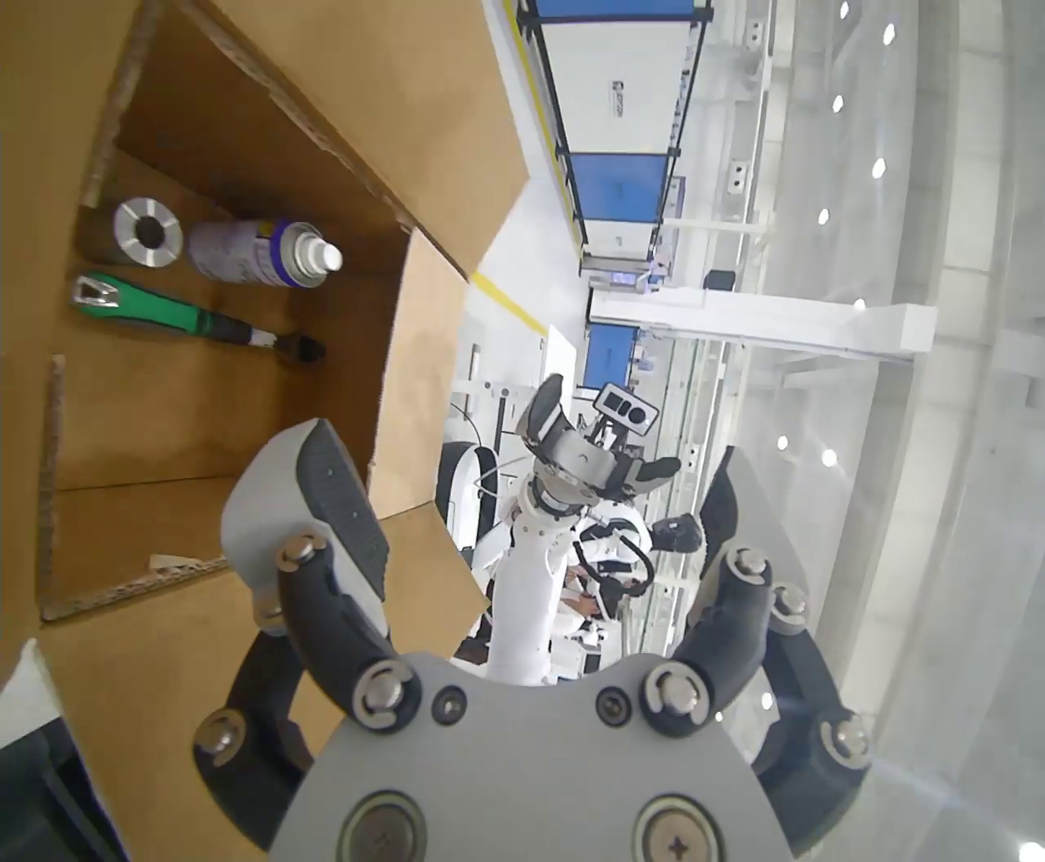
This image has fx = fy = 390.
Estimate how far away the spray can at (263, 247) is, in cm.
25.8
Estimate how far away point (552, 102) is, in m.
2.985
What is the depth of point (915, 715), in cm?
394.6
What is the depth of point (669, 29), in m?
2.180
